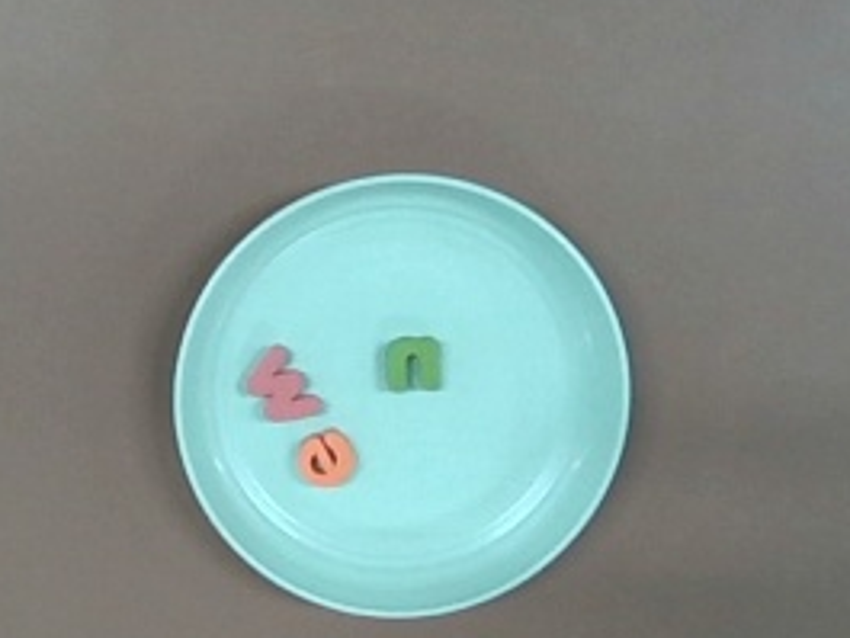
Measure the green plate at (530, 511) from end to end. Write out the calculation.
True size: about 19.8 cm
Endpoints: (174, 395), (630, 395)
Size in pixels = 630 - 174 = 456 px
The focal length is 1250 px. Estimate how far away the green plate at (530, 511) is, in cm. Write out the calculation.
Distance = focal length * true size / size in pixels = 1250 * 19.8 / 456 = 54.3 cm
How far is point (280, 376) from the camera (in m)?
0.557
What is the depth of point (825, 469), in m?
0.570
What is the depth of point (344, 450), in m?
0.565
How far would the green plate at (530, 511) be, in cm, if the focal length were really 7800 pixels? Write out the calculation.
Distance = focal length * true size / size in pixels = 7800 * 19.8 / 456 = 338.7 cm
